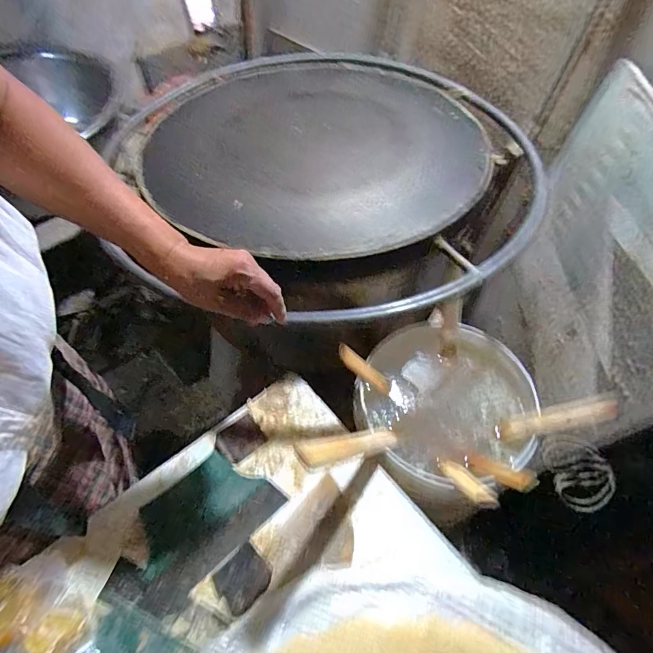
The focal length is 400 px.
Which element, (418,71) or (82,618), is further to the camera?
(418,71)

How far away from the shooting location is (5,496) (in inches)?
10.31

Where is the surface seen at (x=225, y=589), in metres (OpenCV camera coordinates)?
(-0.126, 0.328, 0.493)

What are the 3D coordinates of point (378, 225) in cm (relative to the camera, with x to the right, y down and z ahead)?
(7.7, -14.9, 58.5)

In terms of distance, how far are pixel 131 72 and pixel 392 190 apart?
1075 mm

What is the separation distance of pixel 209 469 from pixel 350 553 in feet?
0.751

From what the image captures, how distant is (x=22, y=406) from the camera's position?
0.272 m

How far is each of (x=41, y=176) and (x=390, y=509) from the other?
561mm

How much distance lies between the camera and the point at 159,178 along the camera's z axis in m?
0.686

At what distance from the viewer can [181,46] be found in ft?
4.514

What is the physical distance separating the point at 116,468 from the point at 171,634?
0.311 meters

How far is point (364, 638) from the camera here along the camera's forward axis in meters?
0.439

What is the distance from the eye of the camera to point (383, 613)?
1.492 feet

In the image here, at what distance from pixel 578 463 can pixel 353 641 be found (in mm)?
450

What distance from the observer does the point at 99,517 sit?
536 millimetres

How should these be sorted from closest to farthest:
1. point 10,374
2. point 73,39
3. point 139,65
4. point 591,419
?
point 10,374 → point 591,419 → point 73,39 → point 139,65

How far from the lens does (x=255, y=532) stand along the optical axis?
531mm

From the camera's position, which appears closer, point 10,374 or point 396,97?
point 10,374

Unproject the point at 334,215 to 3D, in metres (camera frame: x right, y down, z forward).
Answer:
(0.012, -0.170, 0.603)

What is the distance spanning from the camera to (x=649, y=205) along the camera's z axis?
623 millimetres

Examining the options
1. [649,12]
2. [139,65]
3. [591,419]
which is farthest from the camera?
[139,65]

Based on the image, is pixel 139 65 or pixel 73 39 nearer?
pixel 73 39

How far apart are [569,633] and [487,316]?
67.6cm
